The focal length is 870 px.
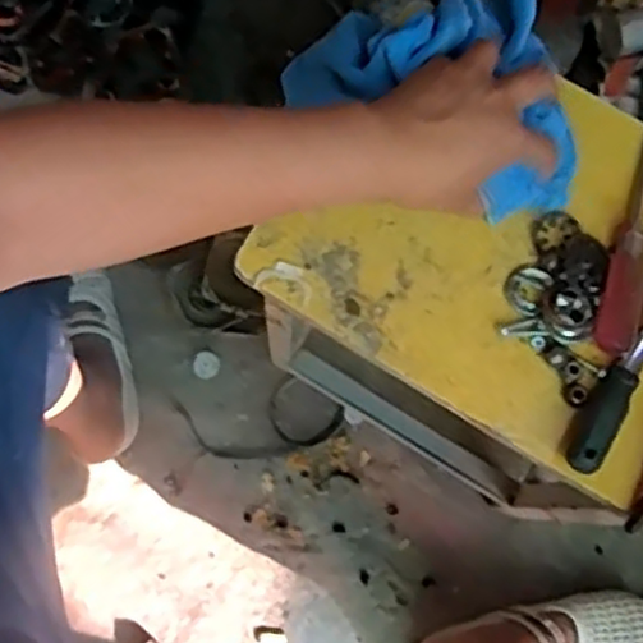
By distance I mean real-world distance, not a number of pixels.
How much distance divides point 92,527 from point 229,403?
7.64 inches

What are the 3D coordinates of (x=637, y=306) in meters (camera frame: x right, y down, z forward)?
(0.199, -0.010, 0.550)

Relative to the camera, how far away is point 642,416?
541mm

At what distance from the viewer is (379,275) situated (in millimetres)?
559

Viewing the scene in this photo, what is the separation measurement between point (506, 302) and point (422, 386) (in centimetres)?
7.7

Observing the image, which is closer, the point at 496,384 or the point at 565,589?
the point at 496,384

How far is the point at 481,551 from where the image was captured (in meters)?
0.94

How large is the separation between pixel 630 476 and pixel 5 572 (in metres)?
0.39

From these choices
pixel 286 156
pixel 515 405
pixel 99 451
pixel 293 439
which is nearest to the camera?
pixel 286 156

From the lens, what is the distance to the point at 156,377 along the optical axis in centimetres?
96.8

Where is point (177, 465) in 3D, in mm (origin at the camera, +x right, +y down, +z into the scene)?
(-157, 156, 946)

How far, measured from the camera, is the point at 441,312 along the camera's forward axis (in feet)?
1.82

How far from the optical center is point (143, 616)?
2.910 ft

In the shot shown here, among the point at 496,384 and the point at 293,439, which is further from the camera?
the point at 293,439

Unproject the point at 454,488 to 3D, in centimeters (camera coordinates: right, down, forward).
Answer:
(14.5, 18.3, 96.2)

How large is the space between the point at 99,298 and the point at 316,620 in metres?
0.41

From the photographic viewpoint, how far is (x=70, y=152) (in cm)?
36.5

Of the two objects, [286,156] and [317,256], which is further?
[317,256]

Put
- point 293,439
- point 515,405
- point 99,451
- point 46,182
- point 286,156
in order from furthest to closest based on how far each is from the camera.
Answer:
point 293,439 → point 99,451 → point 515,405 → point 286,156 → point 46,182

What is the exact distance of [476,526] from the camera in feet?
3.11

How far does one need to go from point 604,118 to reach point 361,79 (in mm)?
178

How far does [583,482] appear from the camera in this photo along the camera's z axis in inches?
20.82

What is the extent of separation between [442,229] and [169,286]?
1.461ft
